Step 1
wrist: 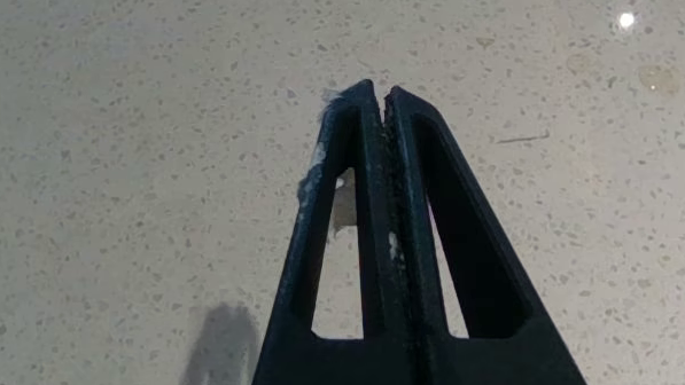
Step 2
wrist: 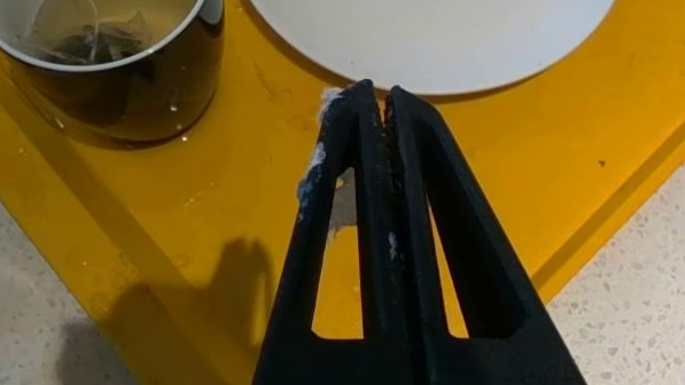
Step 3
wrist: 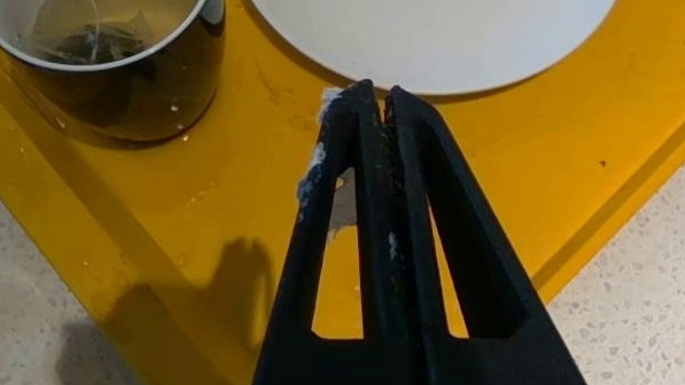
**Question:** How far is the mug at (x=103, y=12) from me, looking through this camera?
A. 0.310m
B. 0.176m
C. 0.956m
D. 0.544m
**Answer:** A

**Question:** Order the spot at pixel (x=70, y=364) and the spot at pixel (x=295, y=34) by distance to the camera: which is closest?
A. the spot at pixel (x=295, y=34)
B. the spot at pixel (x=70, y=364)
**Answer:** B

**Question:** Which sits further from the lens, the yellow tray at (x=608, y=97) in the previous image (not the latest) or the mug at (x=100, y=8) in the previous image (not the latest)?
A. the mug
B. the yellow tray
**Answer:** B

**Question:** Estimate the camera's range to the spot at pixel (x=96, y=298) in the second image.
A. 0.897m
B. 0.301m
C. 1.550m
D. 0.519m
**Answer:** B

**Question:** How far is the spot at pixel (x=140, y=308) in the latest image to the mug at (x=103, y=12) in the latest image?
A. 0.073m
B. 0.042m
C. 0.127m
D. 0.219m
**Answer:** C

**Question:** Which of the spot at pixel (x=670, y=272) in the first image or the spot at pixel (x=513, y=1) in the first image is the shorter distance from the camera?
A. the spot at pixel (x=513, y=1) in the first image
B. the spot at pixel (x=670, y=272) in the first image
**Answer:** B

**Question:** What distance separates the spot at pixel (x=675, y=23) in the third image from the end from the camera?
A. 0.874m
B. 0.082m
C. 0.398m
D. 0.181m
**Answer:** C

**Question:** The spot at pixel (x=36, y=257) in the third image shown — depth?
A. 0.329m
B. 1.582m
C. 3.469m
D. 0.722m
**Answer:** A

